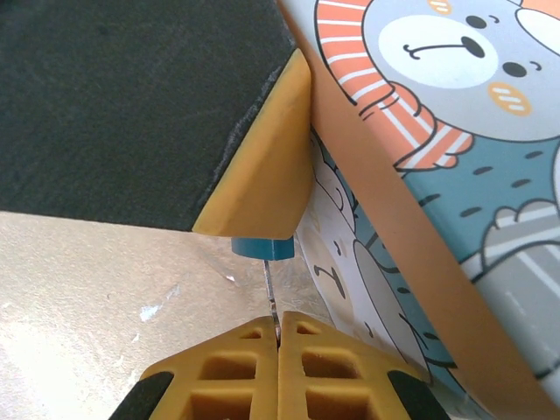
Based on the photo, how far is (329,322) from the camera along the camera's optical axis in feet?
0.438

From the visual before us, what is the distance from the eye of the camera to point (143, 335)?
13.1cm

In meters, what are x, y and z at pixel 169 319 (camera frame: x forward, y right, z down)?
(0.133, -0.044, 0.043)

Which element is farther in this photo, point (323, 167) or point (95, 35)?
point (323, 167)

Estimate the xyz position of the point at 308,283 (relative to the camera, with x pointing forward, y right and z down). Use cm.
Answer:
(13.9, 1.1, 3.0)

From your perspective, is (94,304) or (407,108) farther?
(94,304)

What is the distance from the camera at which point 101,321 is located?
0.436ft

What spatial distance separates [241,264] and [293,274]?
0.022 metres

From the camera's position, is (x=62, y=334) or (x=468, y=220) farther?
(x=62, y=334)

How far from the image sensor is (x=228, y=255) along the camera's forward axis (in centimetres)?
14.2

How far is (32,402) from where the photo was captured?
0.404 ft

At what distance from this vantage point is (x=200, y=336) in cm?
13.2

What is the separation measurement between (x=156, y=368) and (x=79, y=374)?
0.282ft

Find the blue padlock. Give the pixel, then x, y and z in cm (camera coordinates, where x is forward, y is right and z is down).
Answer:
(262, 248), at (8.3, -0.5, 1.0)

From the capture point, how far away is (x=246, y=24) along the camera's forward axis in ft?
0.160

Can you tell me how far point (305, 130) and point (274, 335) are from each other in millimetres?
47

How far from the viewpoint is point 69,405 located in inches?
4.84

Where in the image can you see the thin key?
[269,290]

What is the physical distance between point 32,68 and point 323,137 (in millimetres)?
47
